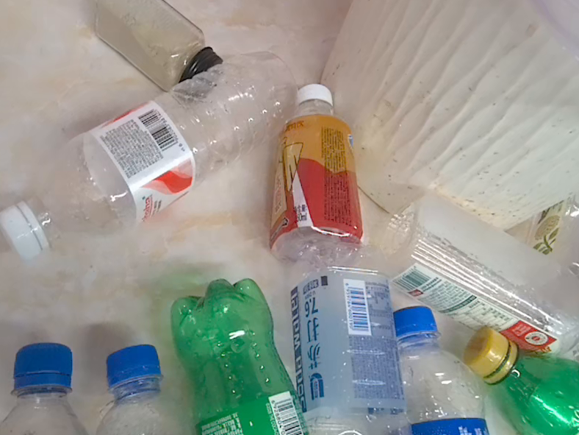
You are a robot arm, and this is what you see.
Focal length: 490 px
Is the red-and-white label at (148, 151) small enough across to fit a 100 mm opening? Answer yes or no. yes
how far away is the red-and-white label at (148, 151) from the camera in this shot In camera coordinates, the red-and-white label at (148, 151) has a depth of 307 mm.
